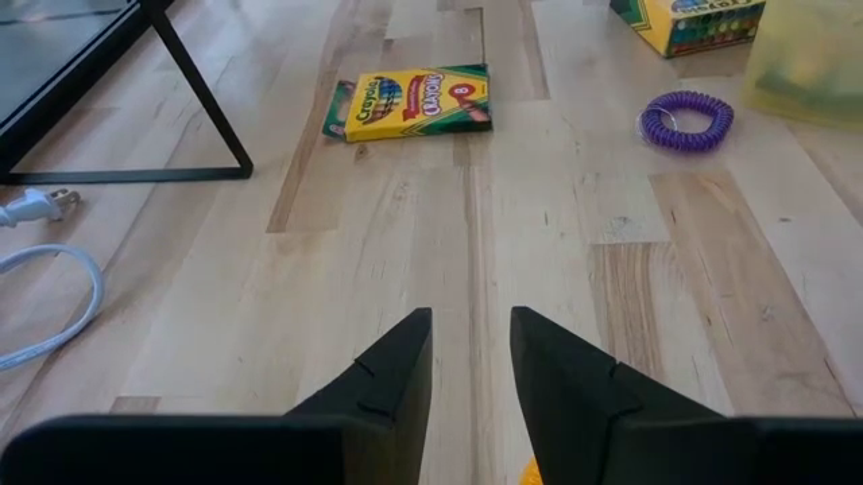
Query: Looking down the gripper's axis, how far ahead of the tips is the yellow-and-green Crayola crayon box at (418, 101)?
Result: Roughly 21.9 cm
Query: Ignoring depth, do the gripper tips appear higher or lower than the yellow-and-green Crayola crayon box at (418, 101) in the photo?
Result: Lower
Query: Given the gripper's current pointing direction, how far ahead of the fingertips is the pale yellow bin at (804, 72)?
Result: Roughly 15.3 cm
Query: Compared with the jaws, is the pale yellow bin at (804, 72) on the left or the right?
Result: Right
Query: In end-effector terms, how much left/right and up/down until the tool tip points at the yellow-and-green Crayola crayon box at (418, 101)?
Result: Left: 2.2 cm; up: 4.7 cm
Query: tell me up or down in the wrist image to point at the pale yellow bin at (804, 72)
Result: Up
